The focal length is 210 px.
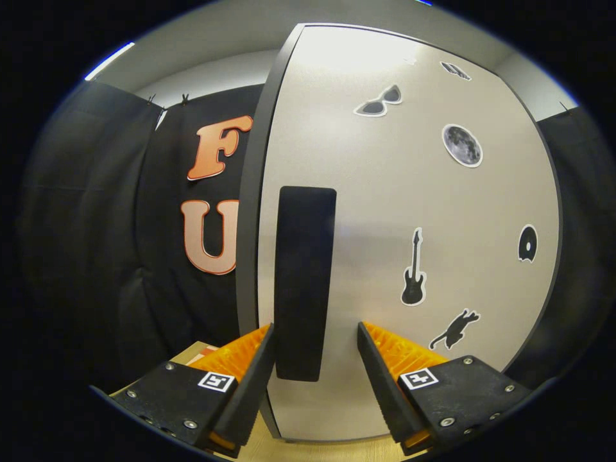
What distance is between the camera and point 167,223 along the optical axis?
61.8cm

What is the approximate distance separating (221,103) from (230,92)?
2.98 inches

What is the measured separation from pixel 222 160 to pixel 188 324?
0.657 metres

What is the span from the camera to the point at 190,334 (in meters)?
0.594

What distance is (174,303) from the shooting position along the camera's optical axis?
1.997 ft

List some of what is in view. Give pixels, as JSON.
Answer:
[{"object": "tall black rectangular handle", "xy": [303, 283]}, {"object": "black guitar", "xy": [412, 267]}, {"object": "leaping cat", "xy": [455, 328]}, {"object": "moon", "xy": [462, 145]}]

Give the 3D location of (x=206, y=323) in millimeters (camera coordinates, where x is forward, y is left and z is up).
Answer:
(595, 353, -355)

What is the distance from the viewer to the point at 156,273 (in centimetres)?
61.9

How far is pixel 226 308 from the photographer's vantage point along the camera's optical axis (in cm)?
59.4

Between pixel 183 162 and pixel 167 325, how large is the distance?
2.290 ft

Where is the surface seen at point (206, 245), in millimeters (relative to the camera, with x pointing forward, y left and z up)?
(596, 315, -48)

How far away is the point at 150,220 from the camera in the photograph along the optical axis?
62.6 centimetres

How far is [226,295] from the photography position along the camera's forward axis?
592 mm

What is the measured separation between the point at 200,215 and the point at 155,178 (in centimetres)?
31.0

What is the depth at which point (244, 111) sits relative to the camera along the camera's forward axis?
59.0 cm
